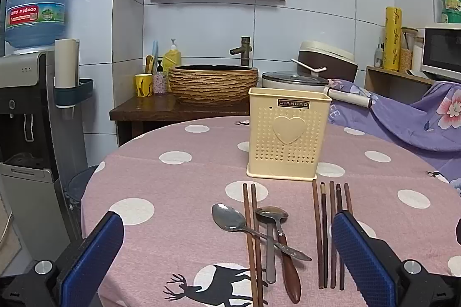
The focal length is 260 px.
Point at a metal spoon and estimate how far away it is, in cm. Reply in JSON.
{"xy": [225, 216], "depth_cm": 33.9}
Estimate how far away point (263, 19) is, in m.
1.26
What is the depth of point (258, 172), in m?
0.47
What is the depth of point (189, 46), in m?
1.30
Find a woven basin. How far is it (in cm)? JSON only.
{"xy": [201, 83], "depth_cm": 93.7}
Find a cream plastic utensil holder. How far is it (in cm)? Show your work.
Position in the image: (288, 122)
Edges: (250, 132), (323, 137)
Span in pixels = √((323 - 250)² + (137 - 132)²) = 73 px
Physical span ≈ 13.0 cm
Distance = focal length · physical span / span in pixels = 260 · 13.0 / 73 = 46.3 cm
